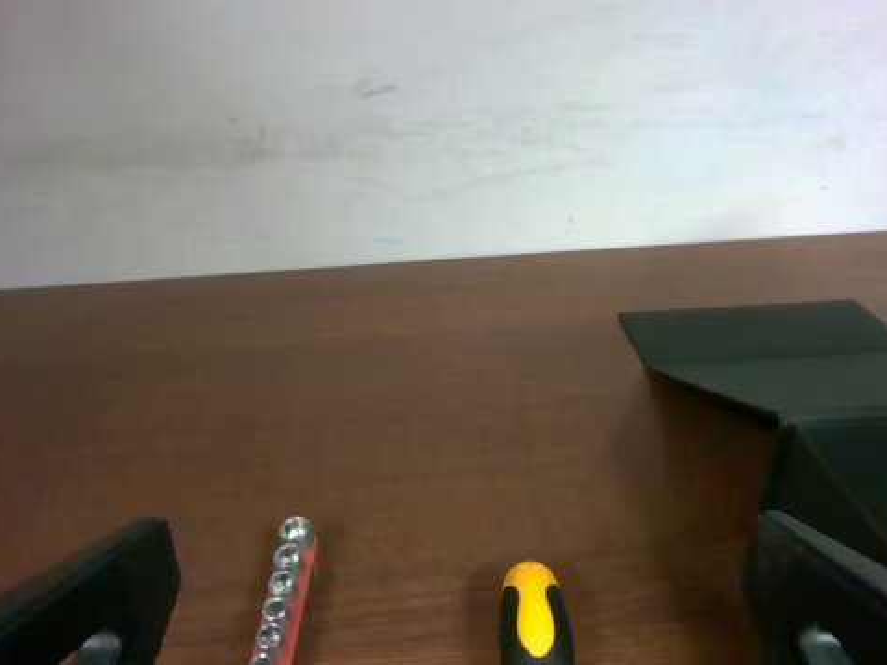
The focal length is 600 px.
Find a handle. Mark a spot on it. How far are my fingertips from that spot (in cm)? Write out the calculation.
Where the fingertips would meet: at (457, 546), depth ≈ 9.5 cm
Handle: at (533, 617), depth ≈ 23.4 cm
Ahead = object depth - fingertip depth = 23.4 - 9.5 = 13.9 cm
Right of the fingertips ≈ 2.8 cm
Down from the fingertips ≈ 7.7 cm
Distance = √(ahead² + right² + down²) = √(13.9² + 2.8² + 7.7²) = 16.1 cm
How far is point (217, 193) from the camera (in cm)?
55.9
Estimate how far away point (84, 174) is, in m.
0.541
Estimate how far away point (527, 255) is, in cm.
61.2
